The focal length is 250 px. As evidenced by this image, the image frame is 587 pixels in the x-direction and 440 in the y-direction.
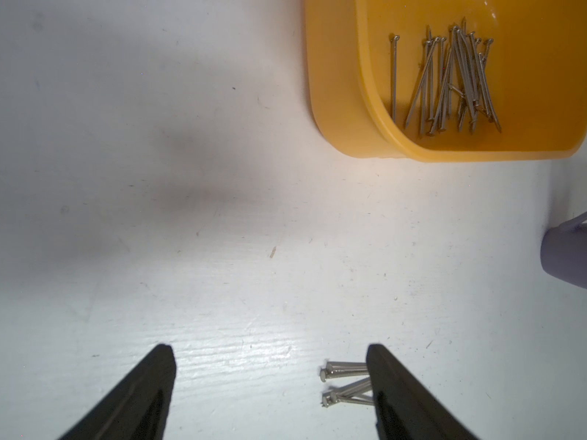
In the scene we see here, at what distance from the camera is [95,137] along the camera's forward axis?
0.118m

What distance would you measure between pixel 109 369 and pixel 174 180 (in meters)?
0.103

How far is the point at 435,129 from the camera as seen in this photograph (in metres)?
0.232

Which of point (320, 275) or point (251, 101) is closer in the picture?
point (251, 101)

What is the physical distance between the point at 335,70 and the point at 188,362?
17.8cm

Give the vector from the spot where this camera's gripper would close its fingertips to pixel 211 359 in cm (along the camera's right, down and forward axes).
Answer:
(-4.4, 3.4, 5.7)

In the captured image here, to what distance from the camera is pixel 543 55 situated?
0.236 meters

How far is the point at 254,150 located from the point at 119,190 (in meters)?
0.080

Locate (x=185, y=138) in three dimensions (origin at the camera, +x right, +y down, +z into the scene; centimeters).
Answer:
(-6.4, -4.5, 13.8)

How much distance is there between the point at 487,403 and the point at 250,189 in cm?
36.1

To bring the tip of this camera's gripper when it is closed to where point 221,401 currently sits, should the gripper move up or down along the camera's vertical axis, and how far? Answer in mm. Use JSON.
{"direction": "down", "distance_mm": 61}

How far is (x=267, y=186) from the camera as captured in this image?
0.537 feet

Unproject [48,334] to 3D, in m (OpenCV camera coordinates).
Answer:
(-0.123, 0.054, 0.114)

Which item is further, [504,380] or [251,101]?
[504,380]

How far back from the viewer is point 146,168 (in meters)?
0.130

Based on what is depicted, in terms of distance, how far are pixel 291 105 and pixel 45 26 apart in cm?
13.2

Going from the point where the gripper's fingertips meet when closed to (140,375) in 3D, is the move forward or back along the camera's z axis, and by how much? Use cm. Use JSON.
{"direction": "back", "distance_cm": 2.2}

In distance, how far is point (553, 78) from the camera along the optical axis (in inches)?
9.16

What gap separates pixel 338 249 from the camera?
195 millimetres

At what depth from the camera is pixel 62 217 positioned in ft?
0.373

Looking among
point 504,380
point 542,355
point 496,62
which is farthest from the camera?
point 542,355

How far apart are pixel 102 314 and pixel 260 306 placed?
3.55 inches

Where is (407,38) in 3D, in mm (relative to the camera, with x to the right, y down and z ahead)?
(93, -141, 210)

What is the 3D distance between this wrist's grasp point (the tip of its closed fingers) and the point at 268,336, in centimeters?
8.0

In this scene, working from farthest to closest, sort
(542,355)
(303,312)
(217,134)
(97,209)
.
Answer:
(542,355) → (303,312) → (217,134) → (97,209)

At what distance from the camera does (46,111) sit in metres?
0.108

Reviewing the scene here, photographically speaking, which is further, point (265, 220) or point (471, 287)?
point (471, 287)
